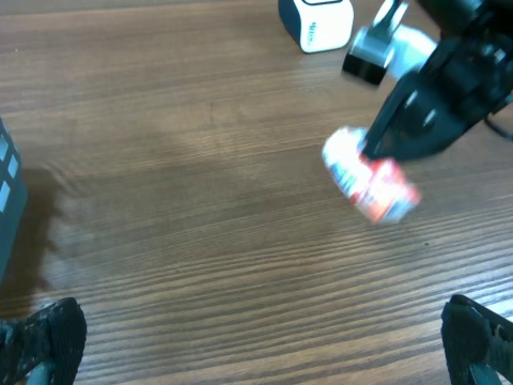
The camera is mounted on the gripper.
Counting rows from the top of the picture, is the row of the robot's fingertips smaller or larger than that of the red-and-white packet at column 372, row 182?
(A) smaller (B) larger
B
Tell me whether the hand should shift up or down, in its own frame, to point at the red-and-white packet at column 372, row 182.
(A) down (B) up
A
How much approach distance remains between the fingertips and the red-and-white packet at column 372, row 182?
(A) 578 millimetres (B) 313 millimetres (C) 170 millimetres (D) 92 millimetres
C
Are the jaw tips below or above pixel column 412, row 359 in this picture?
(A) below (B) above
B
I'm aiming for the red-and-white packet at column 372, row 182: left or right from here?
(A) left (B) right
B
